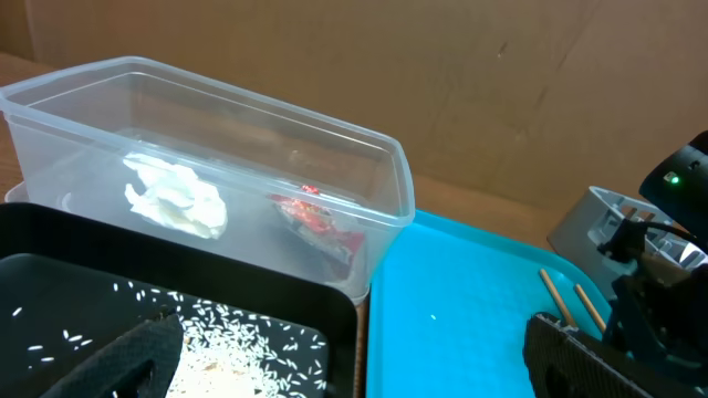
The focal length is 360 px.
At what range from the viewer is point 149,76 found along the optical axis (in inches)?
15.24

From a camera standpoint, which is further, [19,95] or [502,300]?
[502,300]

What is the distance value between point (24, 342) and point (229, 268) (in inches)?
4.86

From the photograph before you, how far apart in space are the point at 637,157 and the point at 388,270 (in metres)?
0.545

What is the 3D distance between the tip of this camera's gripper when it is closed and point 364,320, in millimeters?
234

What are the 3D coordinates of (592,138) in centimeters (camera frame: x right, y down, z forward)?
(40.6, -10.5, 61.0)

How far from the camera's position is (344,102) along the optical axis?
0.578 metres

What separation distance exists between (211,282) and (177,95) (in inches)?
9.37

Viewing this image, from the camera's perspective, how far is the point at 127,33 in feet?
1.742

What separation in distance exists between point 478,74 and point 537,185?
0.243m

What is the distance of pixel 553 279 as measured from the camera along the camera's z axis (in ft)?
1.545

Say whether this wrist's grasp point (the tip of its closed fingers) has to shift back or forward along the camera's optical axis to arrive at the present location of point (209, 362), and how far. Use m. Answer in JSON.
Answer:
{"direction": "forward", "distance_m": 0.143}

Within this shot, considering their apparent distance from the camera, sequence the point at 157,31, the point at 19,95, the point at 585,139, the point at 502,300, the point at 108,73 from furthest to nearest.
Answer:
the point at 585,139 → the point at 157,31 → the point at 502,300 → the point at 108,73 → the point at 19,95

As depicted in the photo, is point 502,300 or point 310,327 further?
point 502,300

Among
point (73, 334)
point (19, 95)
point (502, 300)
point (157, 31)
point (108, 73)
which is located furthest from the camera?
point (157, 31)

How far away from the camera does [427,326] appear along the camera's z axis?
33.2 cm

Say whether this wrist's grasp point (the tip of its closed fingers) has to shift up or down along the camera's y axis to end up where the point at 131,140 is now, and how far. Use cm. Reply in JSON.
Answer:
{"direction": "up", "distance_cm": 7.5}

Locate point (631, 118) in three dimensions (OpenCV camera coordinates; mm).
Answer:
(459, -135, 591)

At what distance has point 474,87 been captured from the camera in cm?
56.6

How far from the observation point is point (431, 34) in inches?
20.70

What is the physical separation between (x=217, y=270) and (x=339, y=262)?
94mm

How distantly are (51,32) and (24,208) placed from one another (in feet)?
1.446

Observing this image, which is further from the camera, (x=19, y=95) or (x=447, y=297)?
(x=447, y=297)

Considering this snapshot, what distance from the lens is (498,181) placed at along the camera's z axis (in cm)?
65.3

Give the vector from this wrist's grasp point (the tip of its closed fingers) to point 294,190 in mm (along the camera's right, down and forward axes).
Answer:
(-42, -40, 162)

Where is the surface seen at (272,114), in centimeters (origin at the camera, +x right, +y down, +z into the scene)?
(-9.4, -9.8, 41.1)

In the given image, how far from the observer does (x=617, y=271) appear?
1.453 feet
